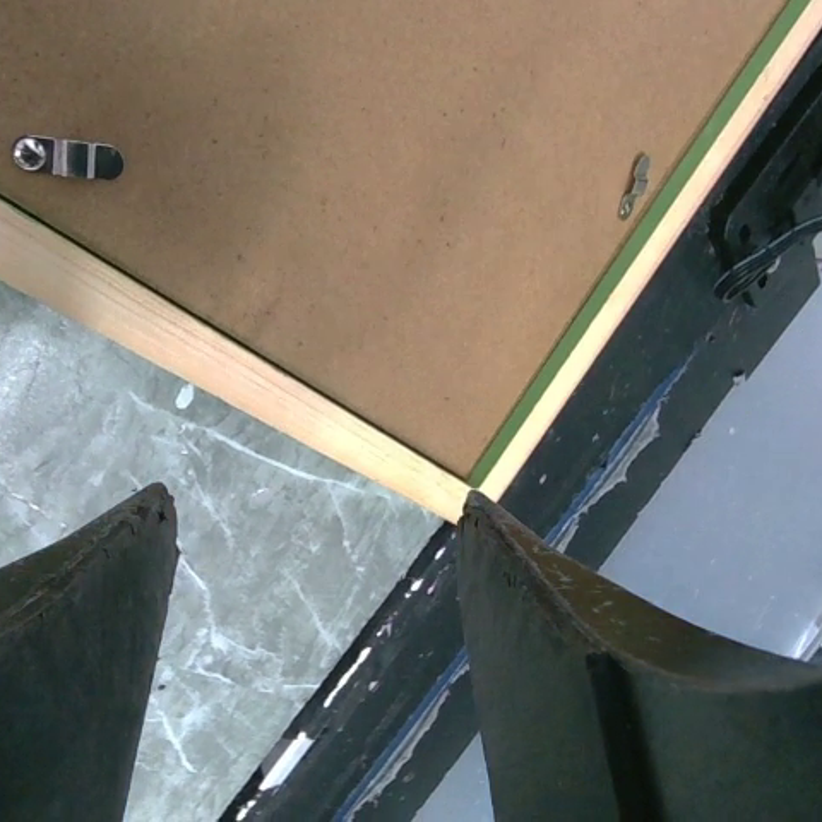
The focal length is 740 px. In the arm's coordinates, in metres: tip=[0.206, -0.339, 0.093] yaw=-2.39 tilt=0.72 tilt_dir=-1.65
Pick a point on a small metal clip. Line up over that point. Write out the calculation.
Small metal clip: at (72, 158)
Where the gripper would land: (169, 375)
Error right in the image ≈ -0.024 m
Error up in the image ≈ 0.062 m
Image right, in the arm's axes = (cos(yaw), sin(yaw)) = (cos(-2.39), sin(-2.39)) = (-0.731, -0.683)
Image up, in the arm's axes = (-sin(yaw), cos(yaw)) = (0.683, -0.731)
Move = error right × image right + error up × image up = -0.024 × (-0.731, -0.683) + 0.062 × (0.683, -0.731) = (0.060, -0.029) m
Goal = tip + move = (0.206, -0.339) + (0.060, -0.029) = (0.266, -0.368) m
Length of the move = √(0.060² + (-0.029)²) = 0.067 m
Lined up before moving (within 0.02 m)? 0.067 ≥ 0.02, so no
